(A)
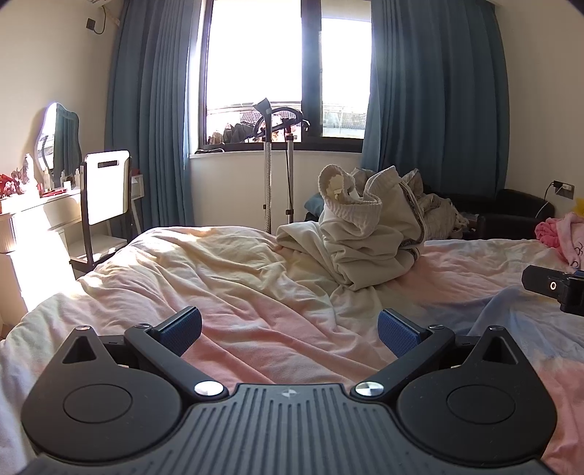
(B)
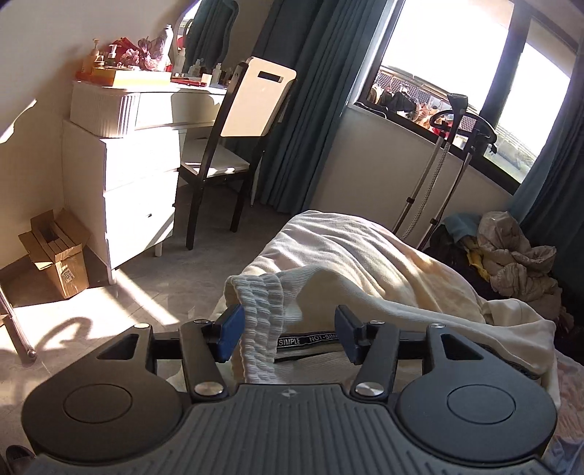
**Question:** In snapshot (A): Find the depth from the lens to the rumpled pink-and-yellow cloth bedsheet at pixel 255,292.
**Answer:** It's about 0.44 m away.

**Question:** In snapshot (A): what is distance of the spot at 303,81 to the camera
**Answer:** The spot at 303,81 sits about 1.68 m away.

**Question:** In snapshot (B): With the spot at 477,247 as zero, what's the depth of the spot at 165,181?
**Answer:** Approximately -0.22 m.

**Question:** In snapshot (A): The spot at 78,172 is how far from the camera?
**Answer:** 1.23 m, roughly.

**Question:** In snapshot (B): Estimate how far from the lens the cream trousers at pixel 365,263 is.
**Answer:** Around 0.42 m.

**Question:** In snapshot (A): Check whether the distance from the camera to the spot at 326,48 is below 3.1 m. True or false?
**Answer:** true

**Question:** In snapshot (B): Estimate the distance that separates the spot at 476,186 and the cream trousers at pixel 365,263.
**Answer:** My estimate is 1.43 m.

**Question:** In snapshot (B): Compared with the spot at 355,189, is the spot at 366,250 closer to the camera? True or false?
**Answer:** true

